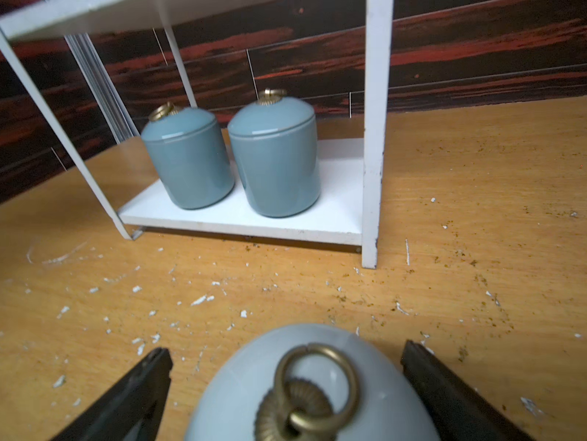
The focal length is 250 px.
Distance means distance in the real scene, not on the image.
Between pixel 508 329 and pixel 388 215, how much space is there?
0.428ft

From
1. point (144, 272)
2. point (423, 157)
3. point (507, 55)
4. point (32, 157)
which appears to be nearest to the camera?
point (144, 272)

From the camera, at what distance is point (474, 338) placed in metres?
0.17

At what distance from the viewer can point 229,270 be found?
23.9 centimetres

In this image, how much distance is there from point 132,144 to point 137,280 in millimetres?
541

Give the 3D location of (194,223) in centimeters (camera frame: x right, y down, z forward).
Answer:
(-10.3, 0.3, 25.1)

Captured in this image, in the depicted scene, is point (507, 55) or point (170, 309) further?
point (507, 55)

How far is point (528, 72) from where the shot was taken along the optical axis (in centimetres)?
46.7

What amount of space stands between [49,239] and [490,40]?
772 millimetres

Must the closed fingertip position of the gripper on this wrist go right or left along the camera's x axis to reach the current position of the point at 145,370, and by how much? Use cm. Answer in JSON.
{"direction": "left", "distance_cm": 4.5}

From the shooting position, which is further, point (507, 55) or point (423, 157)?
point (507, 55)

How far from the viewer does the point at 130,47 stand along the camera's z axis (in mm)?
600

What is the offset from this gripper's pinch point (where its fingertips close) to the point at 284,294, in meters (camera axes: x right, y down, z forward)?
(-0.004, 0.009, 0.114)

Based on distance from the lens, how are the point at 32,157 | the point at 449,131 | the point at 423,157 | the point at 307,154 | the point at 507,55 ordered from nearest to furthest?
the point at 307,154 < the point at 423,157 < the point at 449,131 < the point at 507,55 < the point at 32,157

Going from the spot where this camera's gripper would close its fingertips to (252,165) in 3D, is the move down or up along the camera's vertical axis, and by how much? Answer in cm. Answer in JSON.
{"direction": "up", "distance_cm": 9.2}

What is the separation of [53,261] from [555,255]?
1.675 feet

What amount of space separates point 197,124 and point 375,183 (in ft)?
0.56

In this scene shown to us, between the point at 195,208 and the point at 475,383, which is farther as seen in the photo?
the point at 195,208

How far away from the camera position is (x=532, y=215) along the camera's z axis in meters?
0.24

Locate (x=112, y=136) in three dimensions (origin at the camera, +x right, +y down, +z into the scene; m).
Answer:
(-0.550, -0.237, 0.712)

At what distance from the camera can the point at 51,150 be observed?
571 mm

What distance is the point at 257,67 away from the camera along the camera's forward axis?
0.56m

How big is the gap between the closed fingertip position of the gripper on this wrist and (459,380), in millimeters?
58

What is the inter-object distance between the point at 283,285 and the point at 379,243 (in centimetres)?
10.1

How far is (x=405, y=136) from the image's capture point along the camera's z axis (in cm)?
41.7

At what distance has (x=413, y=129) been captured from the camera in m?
0.43

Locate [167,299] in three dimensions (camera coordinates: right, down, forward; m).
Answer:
(-0.117, 0.068, 0.222)
